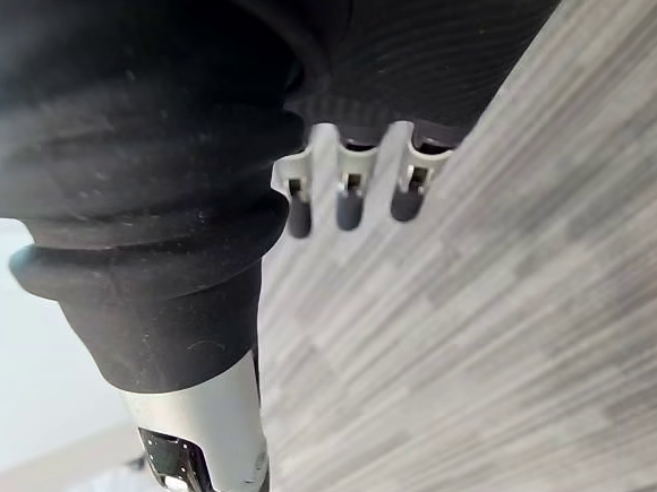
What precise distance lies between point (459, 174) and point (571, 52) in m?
0.194

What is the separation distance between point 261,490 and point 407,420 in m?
0.669

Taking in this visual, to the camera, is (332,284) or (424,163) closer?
(424,163)

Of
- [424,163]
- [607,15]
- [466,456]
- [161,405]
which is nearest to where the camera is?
[161,405]

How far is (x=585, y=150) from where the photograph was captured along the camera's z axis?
1.463 ft

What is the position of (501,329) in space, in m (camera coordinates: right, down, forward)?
(0.270, 0.132, 0.532)

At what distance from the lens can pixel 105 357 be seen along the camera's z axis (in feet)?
0.194

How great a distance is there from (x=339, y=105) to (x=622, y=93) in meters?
0.500

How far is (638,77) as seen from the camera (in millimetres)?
405

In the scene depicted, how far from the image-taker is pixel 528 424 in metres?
0.518

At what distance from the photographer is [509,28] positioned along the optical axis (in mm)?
68

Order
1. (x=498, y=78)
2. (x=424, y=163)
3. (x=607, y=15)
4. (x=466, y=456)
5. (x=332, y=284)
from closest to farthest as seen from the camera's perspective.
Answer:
1. (x=498, y=78)
2. (x=424, y=163)
3. (x=607, y=15)
4. (x=466, y=456)
5. (x=332, y=284)

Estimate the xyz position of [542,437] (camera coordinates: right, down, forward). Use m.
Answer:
(0.326, 0.293, 0.507)

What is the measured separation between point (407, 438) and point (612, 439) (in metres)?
0.341

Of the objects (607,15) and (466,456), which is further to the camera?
(466,456)

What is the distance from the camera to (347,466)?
2.599ft

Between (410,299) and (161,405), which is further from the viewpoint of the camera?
(410,299)

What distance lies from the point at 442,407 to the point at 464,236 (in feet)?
1.038

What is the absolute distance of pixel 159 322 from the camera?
5.6 cm

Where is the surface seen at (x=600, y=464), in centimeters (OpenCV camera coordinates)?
(38.1, 30.6, 45.9)

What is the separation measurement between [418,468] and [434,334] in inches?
11.60

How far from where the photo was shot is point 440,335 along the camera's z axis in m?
0.599

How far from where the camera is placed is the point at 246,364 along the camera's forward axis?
71 millimetres
